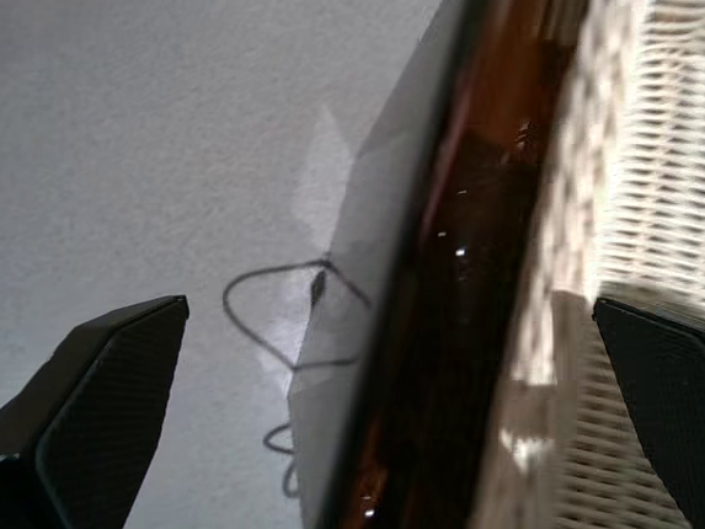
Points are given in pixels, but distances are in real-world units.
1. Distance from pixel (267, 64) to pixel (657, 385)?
Roughly 0.506 m
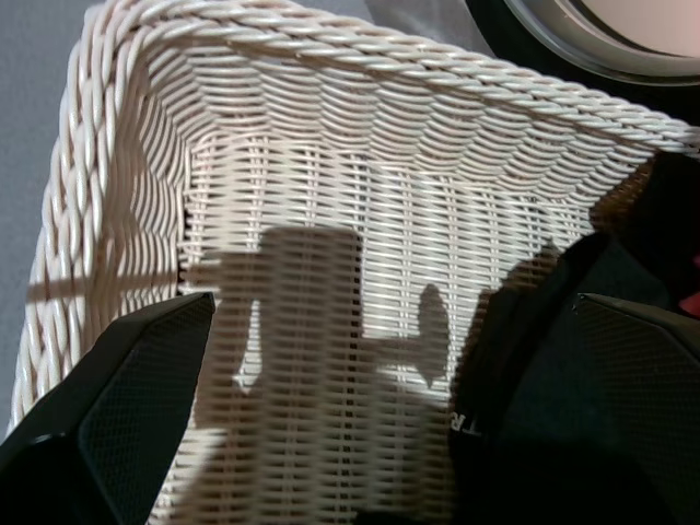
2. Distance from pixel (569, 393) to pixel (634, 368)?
Roughly 0.130 m
